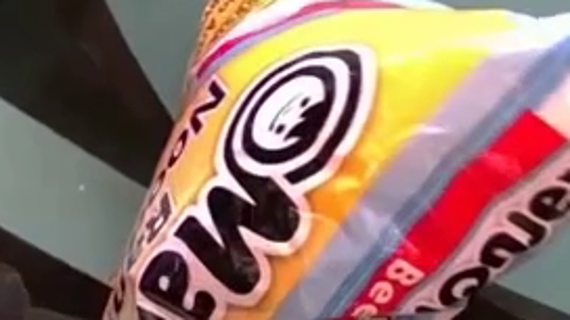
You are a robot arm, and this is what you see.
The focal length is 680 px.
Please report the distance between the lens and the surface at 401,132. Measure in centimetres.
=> 8.6 cm.
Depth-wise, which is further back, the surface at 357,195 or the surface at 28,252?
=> Farther: the surface at 28,252
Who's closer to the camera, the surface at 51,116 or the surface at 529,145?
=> The surface at 529,145 is closest.
